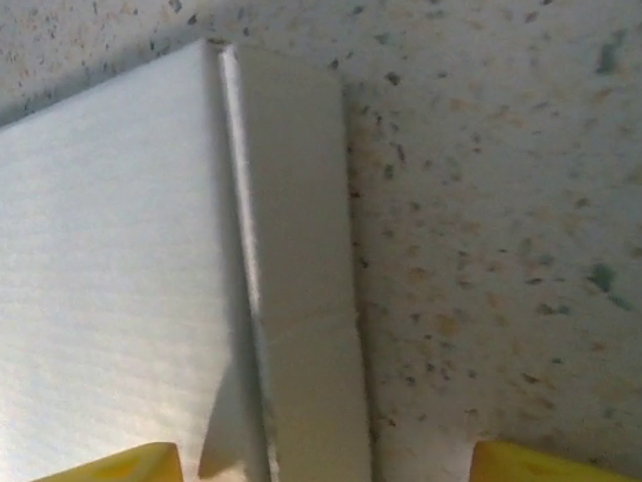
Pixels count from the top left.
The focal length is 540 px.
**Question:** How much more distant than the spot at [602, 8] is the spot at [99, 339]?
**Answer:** Estimated 1.3 inches.

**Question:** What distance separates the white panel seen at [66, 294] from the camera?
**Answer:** Close to 4.7 inches.

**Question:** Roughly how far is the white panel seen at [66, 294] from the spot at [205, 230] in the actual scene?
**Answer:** I'd say 2.0 inches.

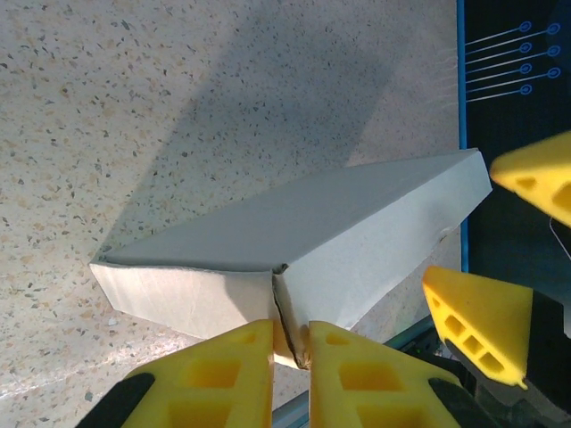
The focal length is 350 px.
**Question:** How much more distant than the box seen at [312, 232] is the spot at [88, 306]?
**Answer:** Estimated 2.3 inches.

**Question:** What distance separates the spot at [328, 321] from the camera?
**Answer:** Close to 3.9 inches.

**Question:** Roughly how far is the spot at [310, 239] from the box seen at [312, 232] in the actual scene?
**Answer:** I'd say 0.3 inches.

